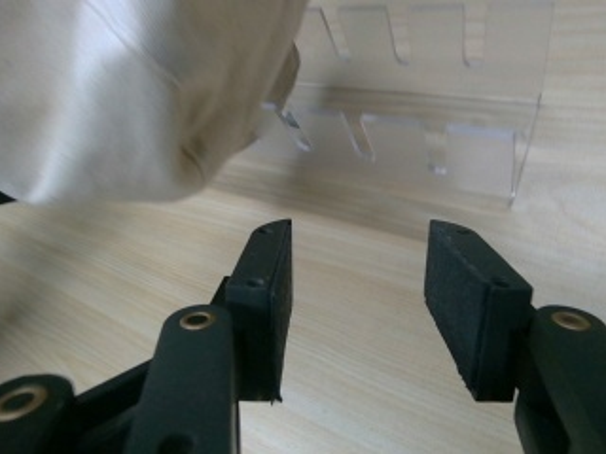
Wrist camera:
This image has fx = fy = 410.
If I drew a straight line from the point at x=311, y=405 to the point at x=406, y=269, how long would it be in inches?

3.4

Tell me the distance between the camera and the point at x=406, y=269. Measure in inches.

8.6

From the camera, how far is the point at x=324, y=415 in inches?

8.3

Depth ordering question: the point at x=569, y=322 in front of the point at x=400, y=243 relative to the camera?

yes

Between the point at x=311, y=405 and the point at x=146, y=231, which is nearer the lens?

point at x=311, y=405

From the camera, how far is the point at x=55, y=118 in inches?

5.5

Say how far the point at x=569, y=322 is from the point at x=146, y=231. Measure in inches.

11.7

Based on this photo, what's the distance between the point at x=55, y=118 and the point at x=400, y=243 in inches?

6.6

